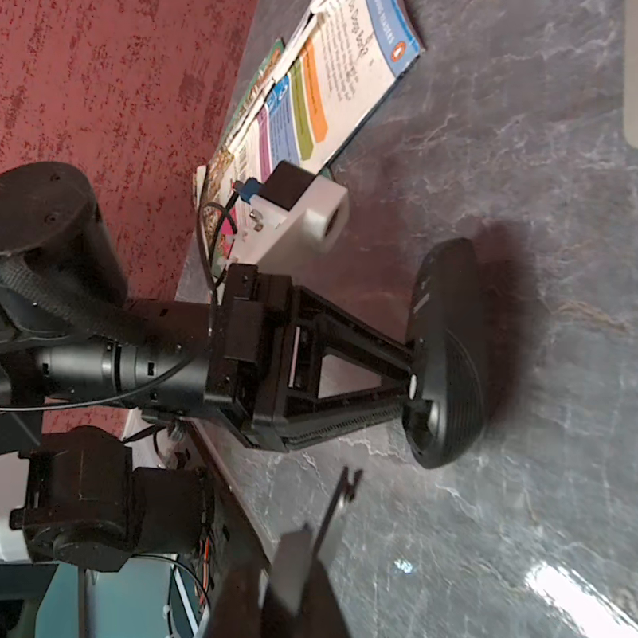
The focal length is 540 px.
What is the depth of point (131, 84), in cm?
64.8
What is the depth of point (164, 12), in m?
0.645
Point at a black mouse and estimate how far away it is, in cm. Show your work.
Position in the image: (448, 356)
Endpoints: (412, 351), (490, 356)
Size in the image = sqrt((490 - 412)**2 + (356 - 351)**2) = 78 px
Actual size ~ 3.2 cm
Depth = focal length * actual size / size in the image = 540 * 3.2 / 78 = 22.2 cm
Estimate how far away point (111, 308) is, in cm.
24.7
